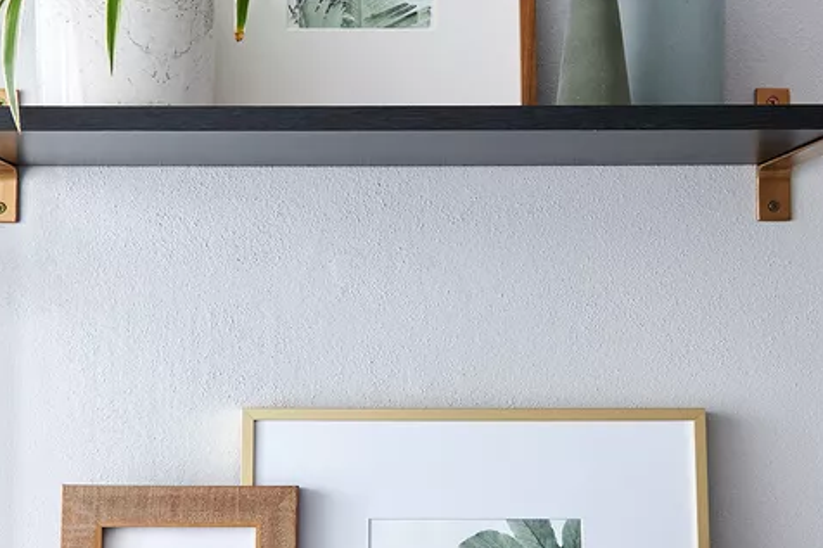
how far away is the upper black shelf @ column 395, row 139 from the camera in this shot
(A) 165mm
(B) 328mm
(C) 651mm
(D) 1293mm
(D) 1293mm
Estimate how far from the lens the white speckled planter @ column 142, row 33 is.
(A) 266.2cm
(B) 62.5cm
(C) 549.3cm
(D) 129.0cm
(D) 129.0cm
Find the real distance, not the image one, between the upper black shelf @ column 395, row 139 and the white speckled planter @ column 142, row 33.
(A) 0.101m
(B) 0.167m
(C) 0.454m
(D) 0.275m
(B) 0.167m
